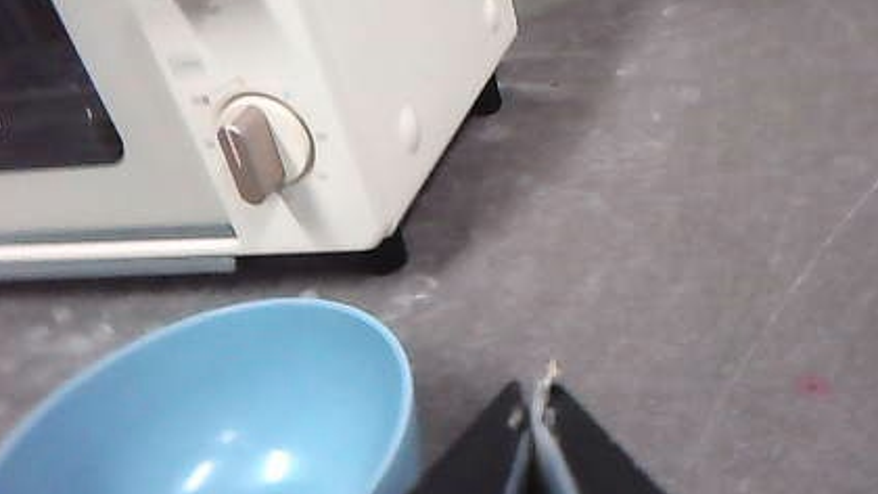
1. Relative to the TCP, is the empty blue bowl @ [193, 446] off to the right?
no
